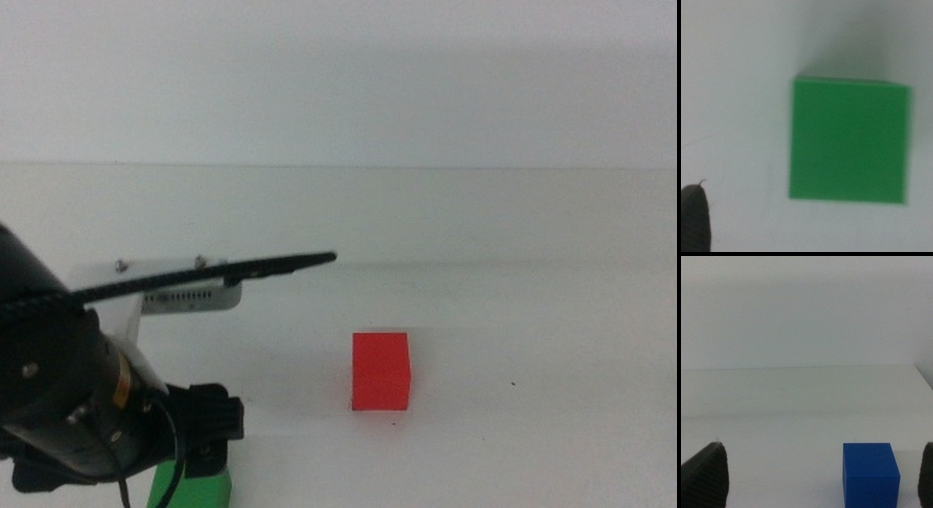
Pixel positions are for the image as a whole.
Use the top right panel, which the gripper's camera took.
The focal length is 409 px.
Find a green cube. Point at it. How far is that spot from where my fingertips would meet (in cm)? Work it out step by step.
Where the fingertips would meet: at (838, 205), depth ≈ 11.9 cm
Green cube: at (849, 139), depth ≈ 16.3 cm
Forward = object depth − fingertip depth = 16.3 − 11.9 = 4.4 cm
Right of the fingertips ≈ 0.5 cm
Down from the fingertips ≈ -1.6 cm
Straight-line distance = √(forward² + right² + down²) = √(4.4² + 0.5² + (-1.6)²) = 4.7 cm
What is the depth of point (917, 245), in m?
0.228
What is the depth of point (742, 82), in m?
0.215
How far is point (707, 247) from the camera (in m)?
0.113
